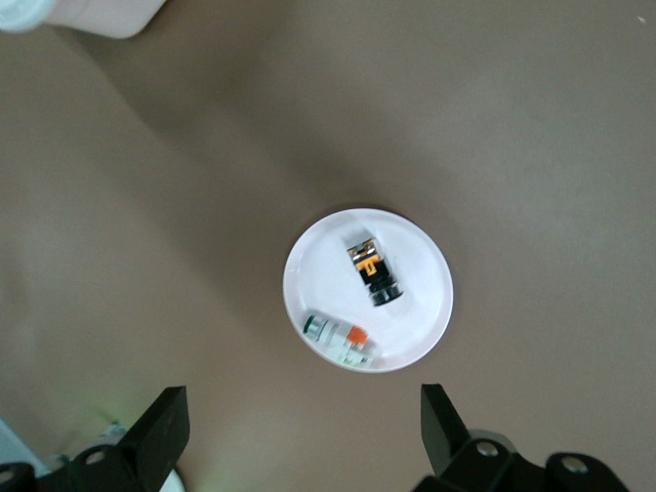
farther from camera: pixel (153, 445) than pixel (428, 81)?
no
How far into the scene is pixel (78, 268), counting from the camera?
about 54.4 cm
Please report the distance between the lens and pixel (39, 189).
about 53.2 cm
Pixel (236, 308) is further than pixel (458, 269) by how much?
about 8.0 cm
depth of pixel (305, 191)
about 43.5 cm
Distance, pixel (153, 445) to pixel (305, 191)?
about 33.9 cm
